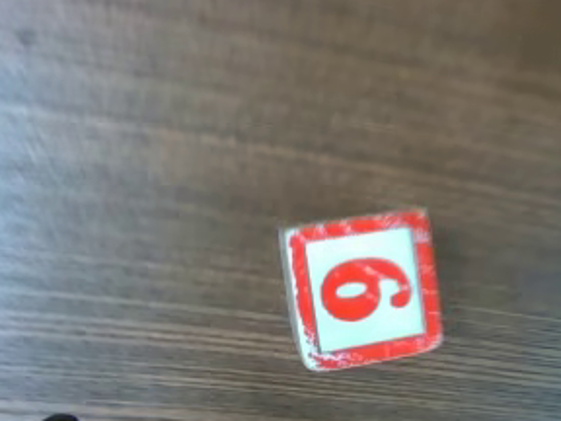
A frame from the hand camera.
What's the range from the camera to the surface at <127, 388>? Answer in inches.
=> about 6.4 inches
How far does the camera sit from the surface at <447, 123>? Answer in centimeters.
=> about 16.7 centimeters
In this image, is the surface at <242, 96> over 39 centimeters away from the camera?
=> no
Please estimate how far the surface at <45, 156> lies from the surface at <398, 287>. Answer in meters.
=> about 0.090 meters
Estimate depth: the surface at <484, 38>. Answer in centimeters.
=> about 16.9 centimeters
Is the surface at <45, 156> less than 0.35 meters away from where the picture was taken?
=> yes
